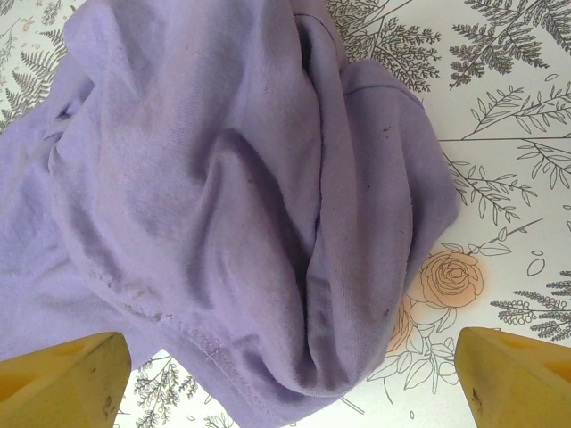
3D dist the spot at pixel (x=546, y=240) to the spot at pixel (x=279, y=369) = 0.126m
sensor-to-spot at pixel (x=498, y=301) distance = 0.151m
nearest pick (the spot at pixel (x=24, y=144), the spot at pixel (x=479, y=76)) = The spot at pixel (x=479, y=76)
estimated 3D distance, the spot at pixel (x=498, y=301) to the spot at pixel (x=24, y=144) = 0.351m
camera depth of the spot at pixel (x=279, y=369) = 0.146m
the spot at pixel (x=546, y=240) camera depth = 0.147m
